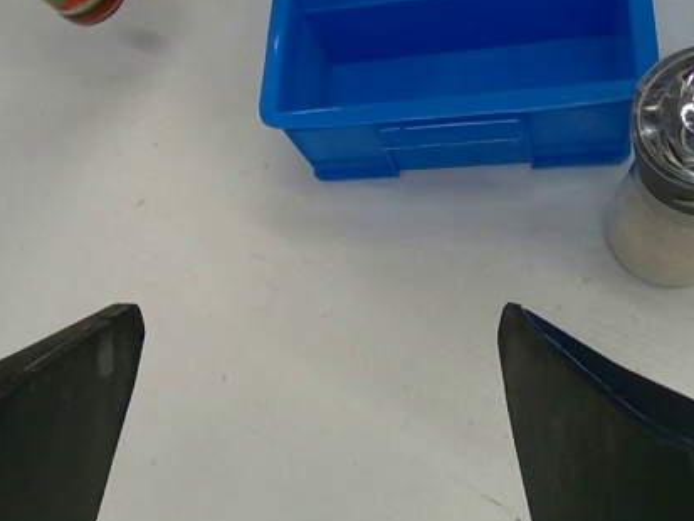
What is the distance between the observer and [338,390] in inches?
15.03

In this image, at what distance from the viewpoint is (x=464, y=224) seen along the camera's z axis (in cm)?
39.1

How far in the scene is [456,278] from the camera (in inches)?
15.06

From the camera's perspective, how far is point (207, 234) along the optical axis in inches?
17.29

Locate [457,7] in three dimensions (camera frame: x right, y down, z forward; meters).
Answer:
(0.065, -0.148, 0.381)

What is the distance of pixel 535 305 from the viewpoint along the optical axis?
0.365 m

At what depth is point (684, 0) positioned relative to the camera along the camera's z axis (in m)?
0.395

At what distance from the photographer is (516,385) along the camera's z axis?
13.7 cm

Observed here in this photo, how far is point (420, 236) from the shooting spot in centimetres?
39.6

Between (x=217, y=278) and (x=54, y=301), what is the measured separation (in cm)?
12.5

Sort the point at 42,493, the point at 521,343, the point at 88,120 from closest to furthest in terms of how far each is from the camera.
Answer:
the point at 42,493
the point at 521,343
the point at 88,120

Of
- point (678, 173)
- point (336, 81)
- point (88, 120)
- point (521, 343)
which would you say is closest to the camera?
point (521, 343)

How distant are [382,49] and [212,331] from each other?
0.694 feet

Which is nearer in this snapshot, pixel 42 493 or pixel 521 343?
pixel 42 493

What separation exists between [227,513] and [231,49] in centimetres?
31.9

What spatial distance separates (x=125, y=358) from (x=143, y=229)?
0.331 metres

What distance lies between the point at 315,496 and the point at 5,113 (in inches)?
15.56

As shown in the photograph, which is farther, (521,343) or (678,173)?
(678,173)

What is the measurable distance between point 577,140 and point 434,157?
80 millimetres

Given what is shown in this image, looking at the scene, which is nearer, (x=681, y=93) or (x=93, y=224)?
(x=681, y=93)

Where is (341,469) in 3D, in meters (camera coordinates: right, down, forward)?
(-0.003, 0.116, 0.367)

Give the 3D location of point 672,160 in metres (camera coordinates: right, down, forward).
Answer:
(0.119, -0.037, 0.238)

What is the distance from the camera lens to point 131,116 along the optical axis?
490mm
